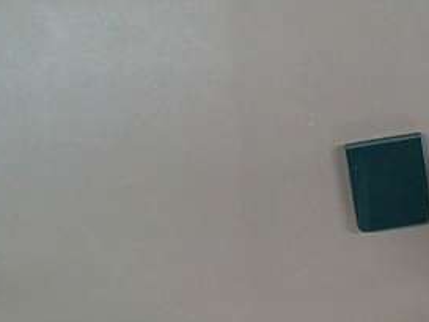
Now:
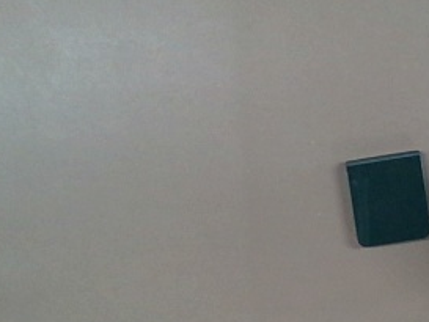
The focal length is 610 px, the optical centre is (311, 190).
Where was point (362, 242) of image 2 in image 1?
[361, 227]
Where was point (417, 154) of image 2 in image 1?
[418, 136]
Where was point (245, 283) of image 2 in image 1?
[242, 269]
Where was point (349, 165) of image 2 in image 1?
[348, 148]
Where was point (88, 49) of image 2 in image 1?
[79, 29]
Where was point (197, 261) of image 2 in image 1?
[192, 247]
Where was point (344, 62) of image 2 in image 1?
[343, 41]
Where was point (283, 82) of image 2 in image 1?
[280, 62]
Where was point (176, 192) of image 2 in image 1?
[171, 176]
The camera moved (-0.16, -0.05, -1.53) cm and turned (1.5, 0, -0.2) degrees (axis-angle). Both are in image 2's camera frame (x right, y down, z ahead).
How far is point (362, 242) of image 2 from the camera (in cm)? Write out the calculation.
In image 1: (361, 227)
Lens distortion: small
Corrected for the turn = (361, 227) rotated by (-1.5, 0, 0.2) degrees = (361, 243)
Disparity in x = 361 - 362 = -1 px, too small to triangulate
Estimated depth ~ 59.3 cm
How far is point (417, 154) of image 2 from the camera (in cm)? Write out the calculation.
In image 1: (418, 136)
Lens distortion: small
Corrected for the turn = (418, 136) rotated by (-1.5, 0, 0.2) degrees = (418, 152)
Disparity in y = 152 - 154 = -2 px, too small to triangulate
Estimated depth ~ 58.1 cm
